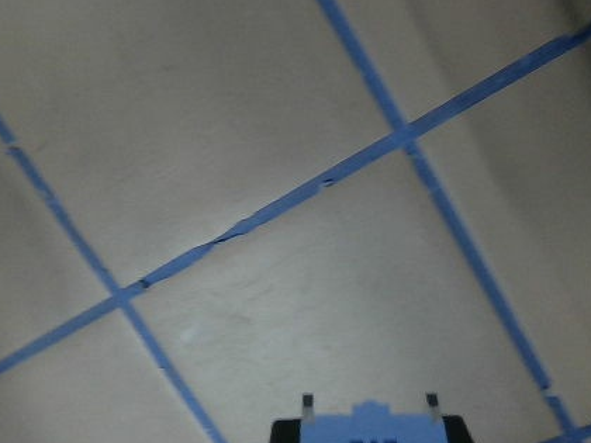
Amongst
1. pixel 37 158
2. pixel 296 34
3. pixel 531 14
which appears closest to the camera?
pixel 531 14

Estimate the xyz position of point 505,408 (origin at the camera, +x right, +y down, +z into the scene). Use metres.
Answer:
(0.146, 0.130, 0.450)

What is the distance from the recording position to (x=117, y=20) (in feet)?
1.34

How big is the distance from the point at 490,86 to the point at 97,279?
0.30m

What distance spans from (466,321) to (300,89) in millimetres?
188

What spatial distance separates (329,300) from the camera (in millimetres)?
447

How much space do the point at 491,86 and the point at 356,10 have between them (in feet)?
0.30

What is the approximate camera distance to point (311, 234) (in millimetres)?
433

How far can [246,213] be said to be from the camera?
43.7 centimetres

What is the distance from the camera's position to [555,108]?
380 mm

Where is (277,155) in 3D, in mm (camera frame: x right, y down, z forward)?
(-11, -42, 419)

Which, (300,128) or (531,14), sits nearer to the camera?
(531,14)

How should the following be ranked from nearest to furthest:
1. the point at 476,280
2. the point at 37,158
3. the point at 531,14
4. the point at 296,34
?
the point at 531,14 < the point at 296,34 < the point at 476,280 < the point at 37,158

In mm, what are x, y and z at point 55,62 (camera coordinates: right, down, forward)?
(-154, -102, 426)

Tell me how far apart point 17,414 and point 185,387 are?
0.15 meters

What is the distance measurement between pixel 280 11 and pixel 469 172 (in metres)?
0.15

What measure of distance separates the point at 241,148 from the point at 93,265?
14.2 centimetres

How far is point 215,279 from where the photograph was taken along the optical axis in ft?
1.50

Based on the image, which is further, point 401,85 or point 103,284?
point 103,284

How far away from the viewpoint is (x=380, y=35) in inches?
15.14

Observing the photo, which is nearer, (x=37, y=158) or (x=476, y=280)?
(x=476, y=280)

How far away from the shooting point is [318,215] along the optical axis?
42.8 centimetres

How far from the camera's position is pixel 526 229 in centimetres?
40.6
